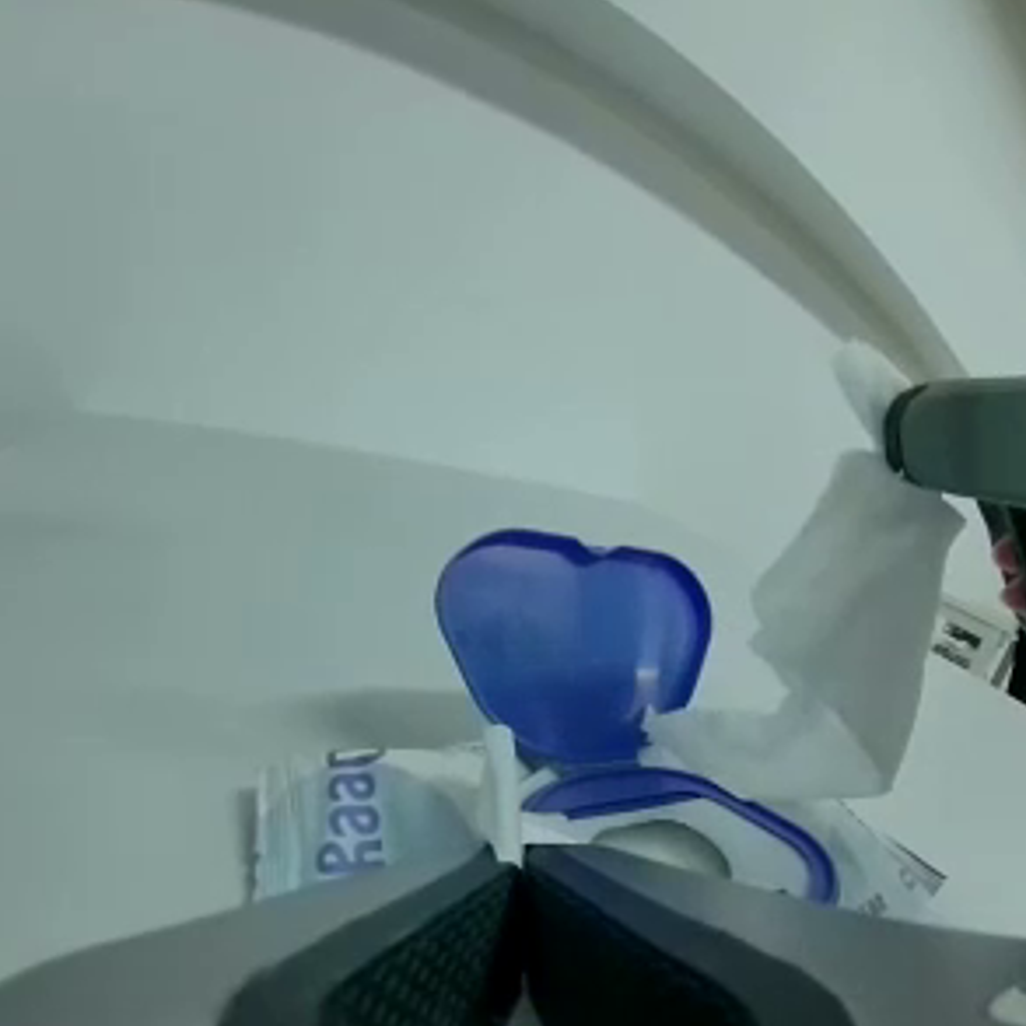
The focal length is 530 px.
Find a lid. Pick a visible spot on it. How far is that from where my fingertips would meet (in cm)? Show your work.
Where the fingertips would meet: pixel (556, 832), depth ≈ 11.0 cm
Lid: pixel (565, 635), depth ≈ 16.0 cm
Forward = object depth - fingertip depth = 16.0 - 11.0 = 5.0 cm
Right of the fingertips ≈ 0.6 cm
Down from the fingertips ≈ -4.0 cm
Distance = sqrt(forward^2 + right^2 + down^2) = sqrt(5.0^2 + 0.6^2 + (-4.0)^2) = 6.4 cm
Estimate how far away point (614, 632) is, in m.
0.167
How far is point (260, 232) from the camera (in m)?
0.561
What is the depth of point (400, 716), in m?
0.206
